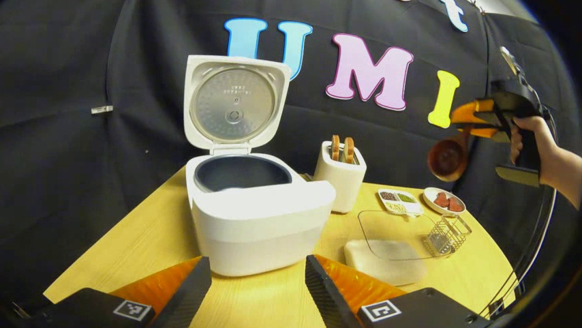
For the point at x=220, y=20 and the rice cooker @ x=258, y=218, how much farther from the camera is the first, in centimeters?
I'd say 34.7 cm.

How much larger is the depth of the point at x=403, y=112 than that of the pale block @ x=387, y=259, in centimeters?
Depth difference is 40.2 cm.

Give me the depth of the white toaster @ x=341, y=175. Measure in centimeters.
Estimated at 55.0 cm.

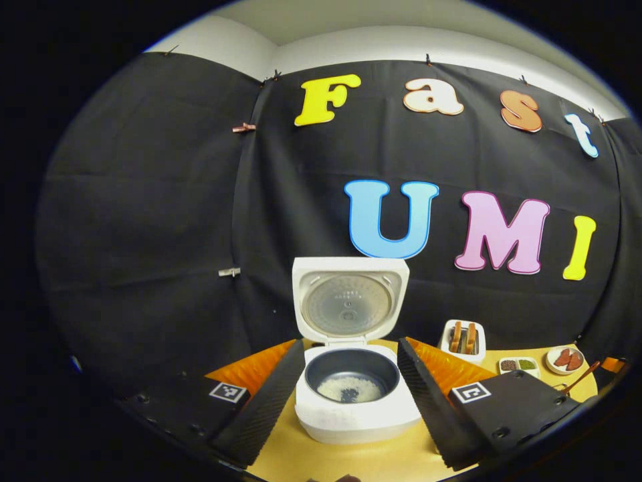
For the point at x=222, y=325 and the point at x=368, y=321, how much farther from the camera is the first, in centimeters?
I'd say 35.7 cm.

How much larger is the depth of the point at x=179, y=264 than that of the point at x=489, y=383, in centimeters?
Depth difference is 63.1 cm.

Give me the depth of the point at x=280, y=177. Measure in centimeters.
Estimated at 81.3 cm.

